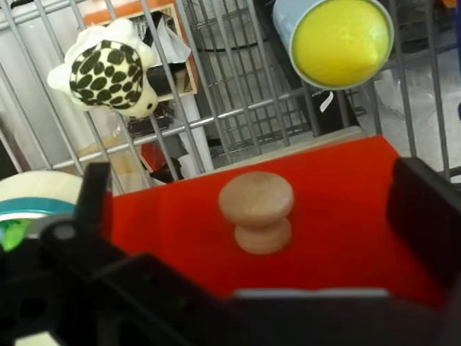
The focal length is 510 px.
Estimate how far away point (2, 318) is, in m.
0.11
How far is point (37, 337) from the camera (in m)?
0.34
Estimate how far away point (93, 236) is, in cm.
11.4
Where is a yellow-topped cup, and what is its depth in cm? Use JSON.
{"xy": [335, 34], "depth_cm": 23.6}
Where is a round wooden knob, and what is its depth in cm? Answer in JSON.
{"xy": [257, 209], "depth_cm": 16.2}
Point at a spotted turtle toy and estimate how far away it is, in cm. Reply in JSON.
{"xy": [109, 70], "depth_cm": 29.4}
